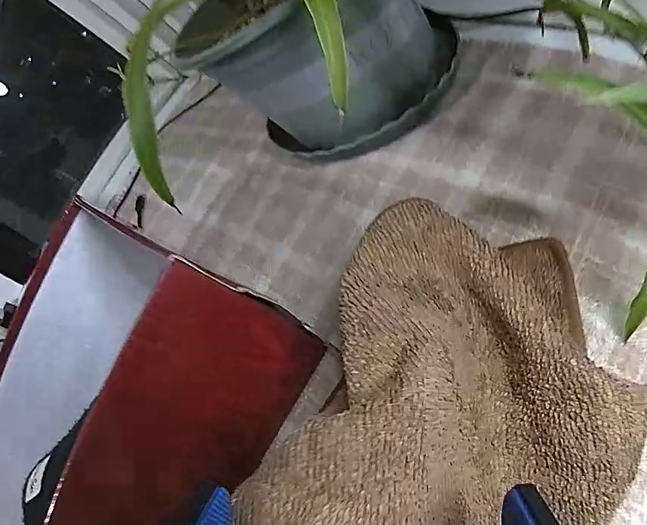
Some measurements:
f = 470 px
the spot at pixel (436, 311) range from camera	0.149 m
the spot at pixel (81, 59) range from camera	0.504 m
the spot at pixel (502, 199) range from camera	0.202 m
the spot at pixel (146, 260) range from camera	0.348 m
the spot at pixel (175, 212) range from camera	0.377 m
the spot at pixel (460, 325) range from camera	0.147 m
